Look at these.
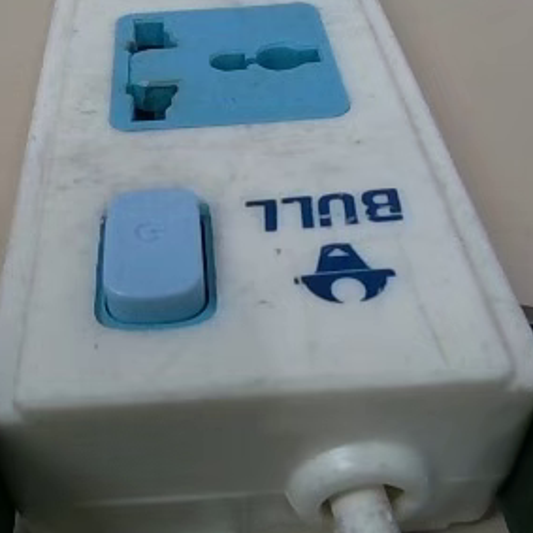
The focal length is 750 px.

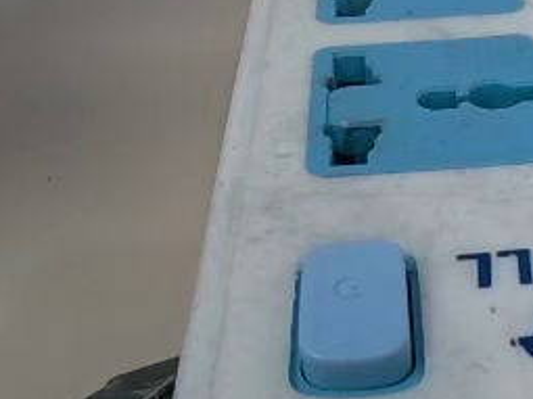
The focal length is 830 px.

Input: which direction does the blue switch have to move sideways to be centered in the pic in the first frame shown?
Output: right
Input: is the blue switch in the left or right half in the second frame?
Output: right
